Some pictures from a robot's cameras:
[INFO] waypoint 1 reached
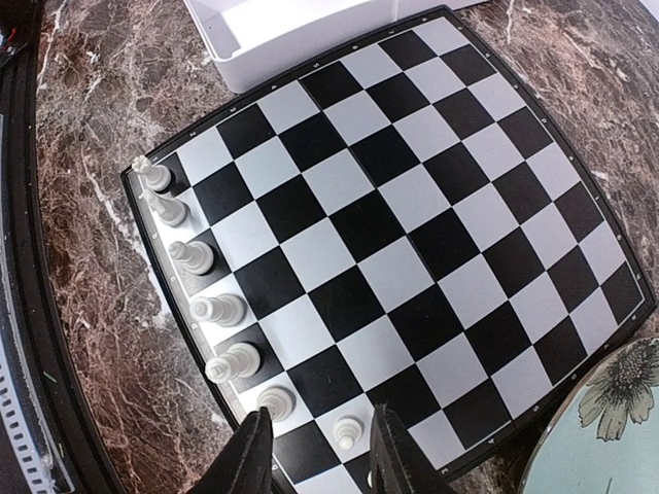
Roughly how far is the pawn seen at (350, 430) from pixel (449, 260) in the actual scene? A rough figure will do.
Looks like 0.11 metres.
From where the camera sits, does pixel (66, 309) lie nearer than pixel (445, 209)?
nope
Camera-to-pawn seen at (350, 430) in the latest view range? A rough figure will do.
It's 0.17 metres away.
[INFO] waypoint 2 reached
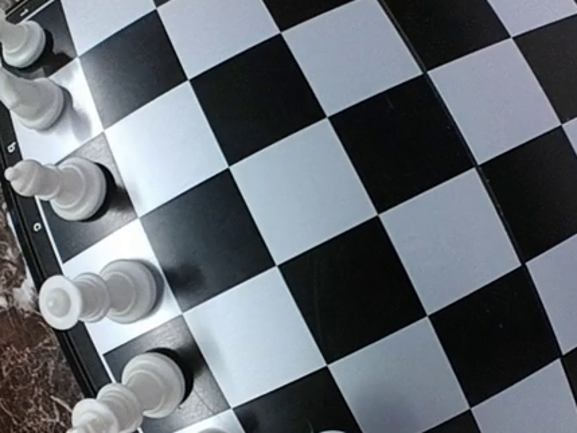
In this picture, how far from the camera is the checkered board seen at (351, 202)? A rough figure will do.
About 0.13 metres.
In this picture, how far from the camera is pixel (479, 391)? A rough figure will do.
It's 0.12 metres away.
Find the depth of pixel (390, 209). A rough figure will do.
Maybe 0.13 metres.
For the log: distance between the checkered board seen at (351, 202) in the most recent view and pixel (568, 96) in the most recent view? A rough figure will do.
Just about 0.08 metres.
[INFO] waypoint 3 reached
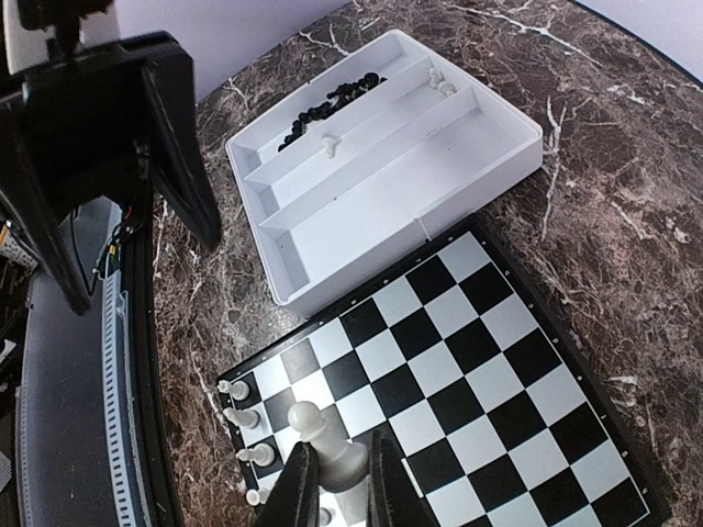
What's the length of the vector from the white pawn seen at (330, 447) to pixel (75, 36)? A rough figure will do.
About 0.18 metres apart.
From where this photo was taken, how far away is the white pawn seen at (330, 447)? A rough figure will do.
0.08 metres, roughly.
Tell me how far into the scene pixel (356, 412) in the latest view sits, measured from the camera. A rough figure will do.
I'd estimate 0.27 metres.
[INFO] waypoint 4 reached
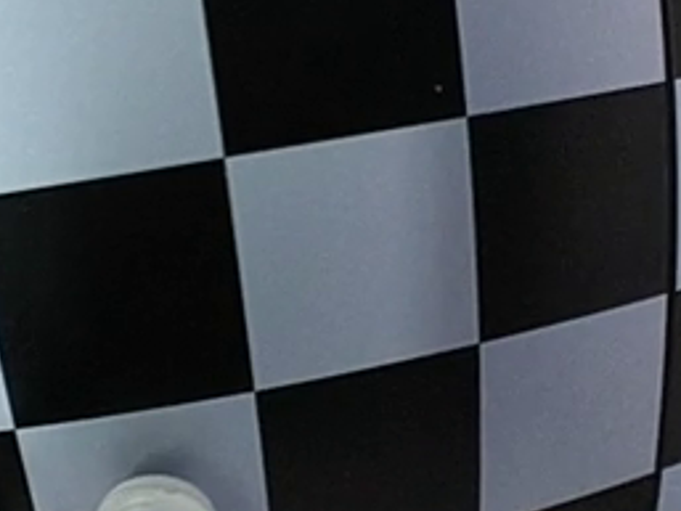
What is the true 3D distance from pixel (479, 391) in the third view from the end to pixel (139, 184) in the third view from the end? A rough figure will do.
About 0.12 metres apart.
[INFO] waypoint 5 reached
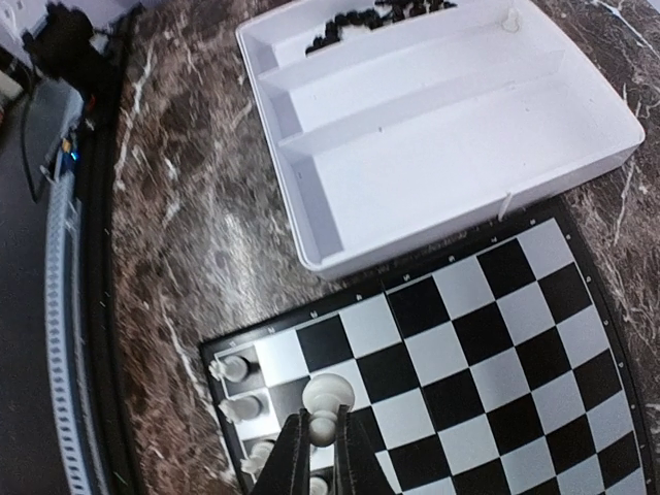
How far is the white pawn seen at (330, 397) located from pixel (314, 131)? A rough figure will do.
Around 0.20 metres, point to point.
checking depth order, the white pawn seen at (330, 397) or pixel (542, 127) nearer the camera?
The white pawn seen at (330, 397) is closest.
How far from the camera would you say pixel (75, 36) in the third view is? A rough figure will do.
It's 0.11 metres away.
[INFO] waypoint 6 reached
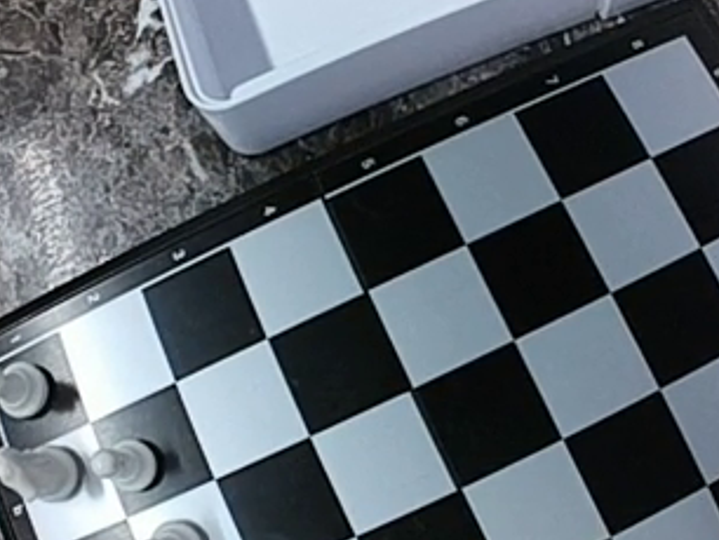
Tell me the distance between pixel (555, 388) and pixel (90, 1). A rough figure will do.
Roughly 0.23 metres.
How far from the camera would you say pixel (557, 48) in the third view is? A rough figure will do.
I'd estimate 0.34 metres.
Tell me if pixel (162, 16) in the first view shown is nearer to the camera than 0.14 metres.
nope
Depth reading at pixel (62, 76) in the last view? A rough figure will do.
Roughly 0.29 metres from the viewpoint.
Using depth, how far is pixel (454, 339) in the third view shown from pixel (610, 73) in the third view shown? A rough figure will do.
Roughly 0.34 metres in a straight line.
